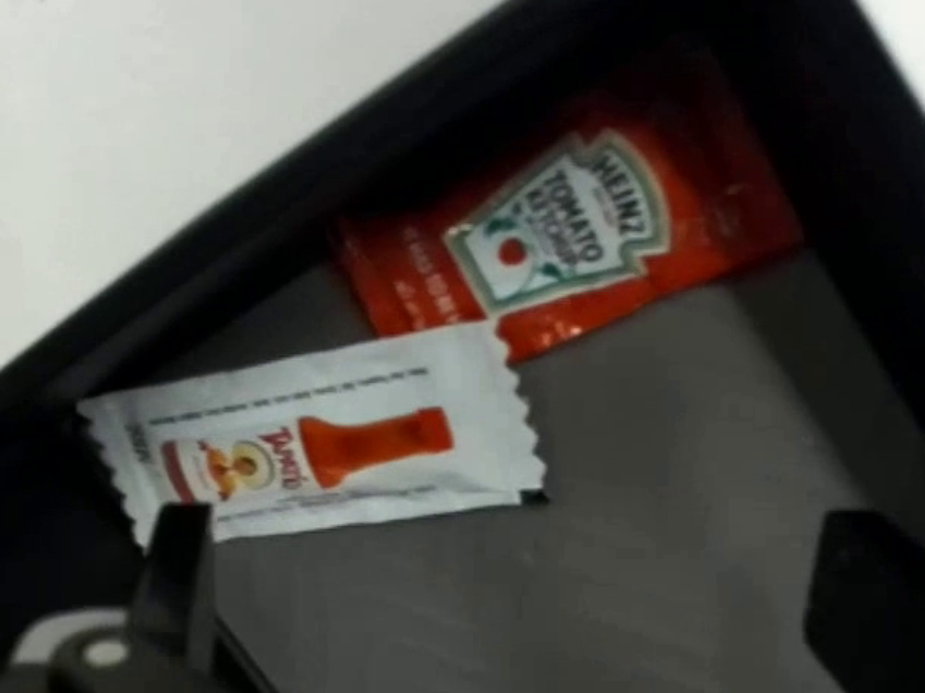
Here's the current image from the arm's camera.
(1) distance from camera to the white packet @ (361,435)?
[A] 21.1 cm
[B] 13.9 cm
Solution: [A] 21.1 cm
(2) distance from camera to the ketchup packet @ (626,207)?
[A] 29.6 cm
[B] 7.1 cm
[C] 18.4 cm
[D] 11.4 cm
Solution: [C] 18.4 cm
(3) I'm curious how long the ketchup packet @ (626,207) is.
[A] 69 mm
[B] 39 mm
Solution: [A] 69 mm
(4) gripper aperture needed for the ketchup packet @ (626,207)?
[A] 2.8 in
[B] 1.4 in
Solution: [B] 1.4 in
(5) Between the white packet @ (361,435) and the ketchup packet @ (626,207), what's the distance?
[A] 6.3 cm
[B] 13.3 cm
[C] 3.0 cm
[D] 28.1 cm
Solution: [A] 6.3 cm
